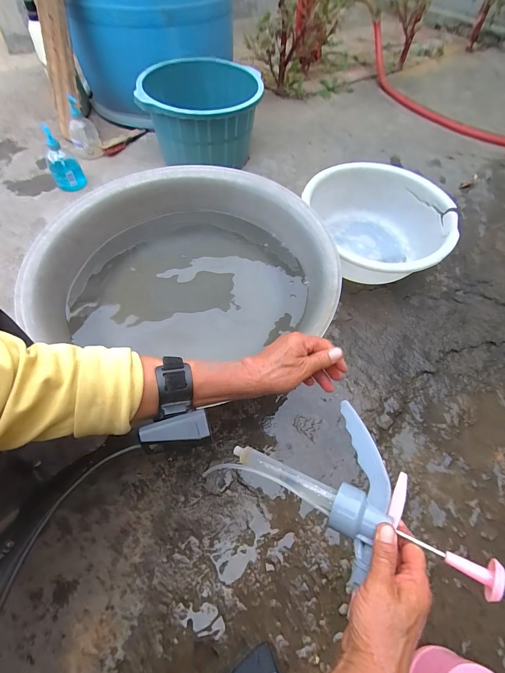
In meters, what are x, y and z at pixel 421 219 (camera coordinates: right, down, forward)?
(0.478, -0.331, 0.885)

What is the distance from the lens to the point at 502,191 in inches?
41.90

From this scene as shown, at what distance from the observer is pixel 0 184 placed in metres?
0.967

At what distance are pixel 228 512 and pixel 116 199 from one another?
68.3 cm

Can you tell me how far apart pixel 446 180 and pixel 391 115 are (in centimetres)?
49.3

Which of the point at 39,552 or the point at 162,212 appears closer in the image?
the point at 39,552

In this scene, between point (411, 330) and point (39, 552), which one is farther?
point (411, 330)

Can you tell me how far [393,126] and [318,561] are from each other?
1.547m

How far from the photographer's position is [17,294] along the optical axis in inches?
21.06

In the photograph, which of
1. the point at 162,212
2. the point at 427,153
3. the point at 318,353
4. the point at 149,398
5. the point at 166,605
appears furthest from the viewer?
the point at 427,153

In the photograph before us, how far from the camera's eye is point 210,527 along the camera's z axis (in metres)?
0.520

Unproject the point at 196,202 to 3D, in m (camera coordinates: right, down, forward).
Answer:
(-0.135, -0.322, 0.749)

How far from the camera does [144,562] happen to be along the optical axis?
1.621 ft

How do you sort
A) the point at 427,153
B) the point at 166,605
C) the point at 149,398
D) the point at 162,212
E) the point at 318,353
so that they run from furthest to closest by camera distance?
the point at 427,153
the point at 162,212
the point at 166,605
the point at 318,353
the point at 149,398

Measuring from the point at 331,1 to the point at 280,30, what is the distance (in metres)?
0.435

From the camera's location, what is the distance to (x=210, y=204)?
75.3 centimetres

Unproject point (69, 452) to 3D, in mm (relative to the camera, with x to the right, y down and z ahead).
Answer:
(-268, 170, 459)

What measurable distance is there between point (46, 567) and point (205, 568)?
0.797ft

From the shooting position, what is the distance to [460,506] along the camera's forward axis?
0.580m

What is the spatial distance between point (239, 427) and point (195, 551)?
0.209 meters

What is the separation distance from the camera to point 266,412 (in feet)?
2.033

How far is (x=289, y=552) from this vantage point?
51.2 cm

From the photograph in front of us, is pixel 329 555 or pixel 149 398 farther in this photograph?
pixel 329 555
